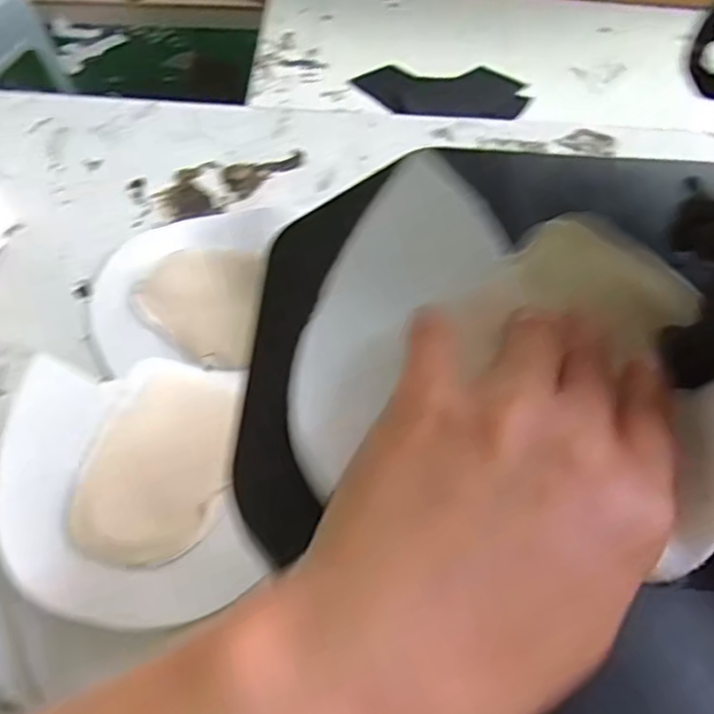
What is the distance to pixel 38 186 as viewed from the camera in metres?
0.50

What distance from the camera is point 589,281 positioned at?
23.4 cm

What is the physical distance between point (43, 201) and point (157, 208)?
0.281ft

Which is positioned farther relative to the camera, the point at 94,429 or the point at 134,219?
the point at 134,219

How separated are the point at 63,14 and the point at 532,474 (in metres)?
2.17

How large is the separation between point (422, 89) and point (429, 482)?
1.940 ft

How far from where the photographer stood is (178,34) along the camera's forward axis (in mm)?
1962

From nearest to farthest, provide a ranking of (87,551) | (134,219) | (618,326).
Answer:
(618,326) < (87,551) < (134,219)

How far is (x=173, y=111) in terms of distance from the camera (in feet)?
1.87

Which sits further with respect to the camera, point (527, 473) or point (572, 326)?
point (572, 326)

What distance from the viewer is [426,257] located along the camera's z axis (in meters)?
0.22

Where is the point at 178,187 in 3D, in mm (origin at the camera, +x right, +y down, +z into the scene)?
(-145, -137, 515)

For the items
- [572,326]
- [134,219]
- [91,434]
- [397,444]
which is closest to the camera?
[397,444]

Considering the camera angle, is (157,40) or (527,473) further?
(157,40)

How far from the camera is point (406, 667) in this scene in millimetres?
124

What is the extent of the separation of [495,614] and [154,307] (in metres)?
0.36

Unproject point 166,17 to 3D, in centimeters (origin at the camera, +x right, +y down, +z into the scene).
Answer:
(-57.7, -102.9, 192.1)

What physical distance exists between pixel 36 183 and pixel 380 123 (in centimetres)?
29.4

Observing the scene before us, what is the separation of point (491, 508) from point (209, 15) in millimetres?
2146

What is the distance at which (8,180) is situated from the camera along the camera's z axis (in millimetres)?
496

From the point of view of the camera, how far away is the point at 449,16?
0.71m

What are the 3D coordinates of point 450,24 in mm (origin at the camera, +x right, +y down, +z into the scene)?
(104, -372, 710)

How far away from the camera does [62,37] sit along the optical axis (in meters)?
1.87
